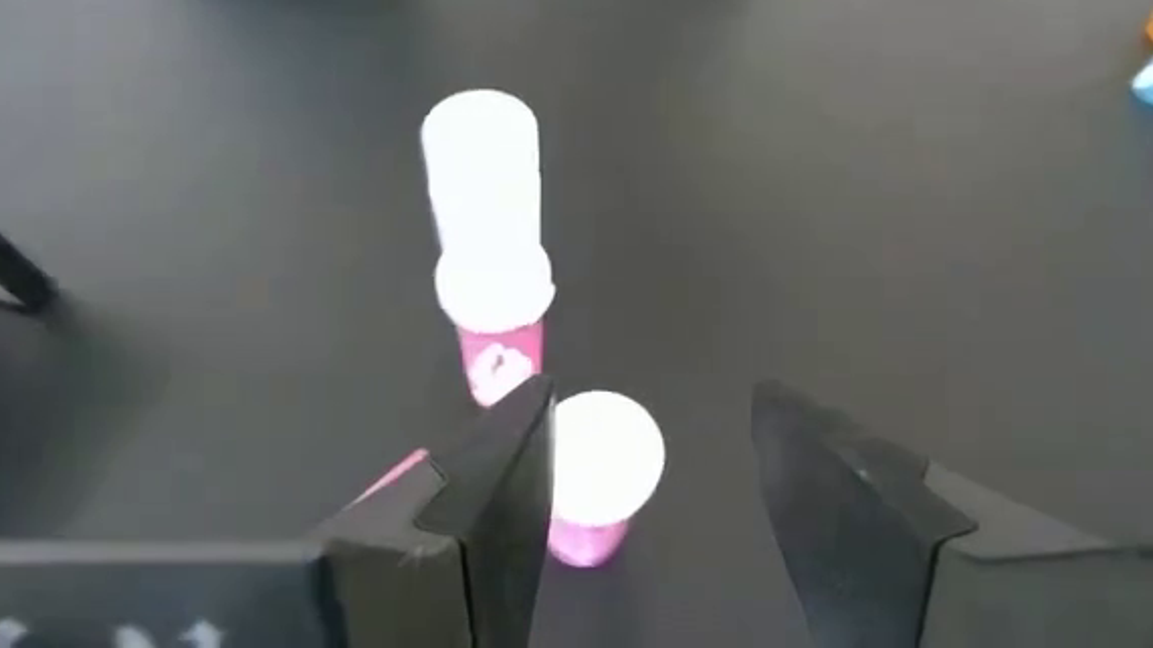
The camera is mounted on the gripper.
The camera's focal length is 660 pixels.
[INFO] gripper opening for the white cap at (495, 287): 1.9 centimetres
